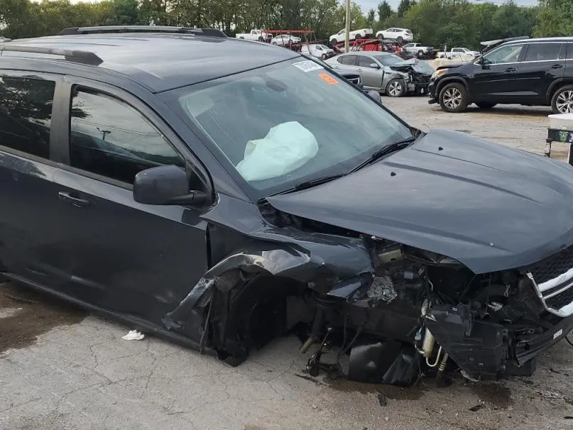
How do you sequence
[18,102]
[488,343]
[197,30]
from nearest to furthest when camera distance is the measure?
[488,343], [18,102], [197,30]

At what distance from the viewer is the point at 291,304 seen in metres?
3.82

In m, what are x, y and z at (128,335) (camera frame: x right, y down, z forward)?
(-1.01, 0.77, 4.38)

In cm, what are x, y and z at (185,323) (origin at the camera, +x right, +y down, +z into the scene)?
(-55, 59, 379)

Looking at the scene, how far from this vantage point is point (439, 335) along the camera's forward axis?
3.11m

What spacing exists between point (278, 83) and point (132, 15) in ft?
200

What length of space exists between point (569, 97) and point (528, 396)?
44.8ft

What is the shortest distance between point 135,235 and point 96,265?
0.44m

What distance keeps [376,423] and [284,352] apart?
88cm

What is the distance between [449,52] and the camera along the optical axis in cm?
5986

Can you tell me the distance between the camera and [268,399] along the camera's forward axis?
3.61 metres

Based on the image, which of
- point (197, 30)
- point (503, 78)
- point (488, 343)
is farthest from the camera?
point (503, 78)

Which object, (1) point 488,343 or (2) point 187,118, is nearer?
(1) point 488,343

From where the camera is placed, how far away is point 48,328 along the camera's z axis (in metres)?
4.62

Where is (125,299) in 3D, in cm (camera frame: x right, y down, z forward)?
(-96, 50, 409)

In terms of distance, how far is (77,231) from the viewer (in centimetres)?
419

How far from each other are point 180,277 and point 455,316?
4.86 feet

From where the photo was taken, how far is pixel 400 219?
3215mm

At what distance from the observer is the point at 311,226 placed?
135 inches

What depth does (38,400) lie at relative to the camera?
12.0 feet

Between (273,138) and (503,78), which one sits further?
(503,78)

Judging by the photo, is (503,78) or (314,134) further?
(503,78)

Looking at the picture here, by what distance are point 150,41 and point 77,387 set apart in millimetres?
2509
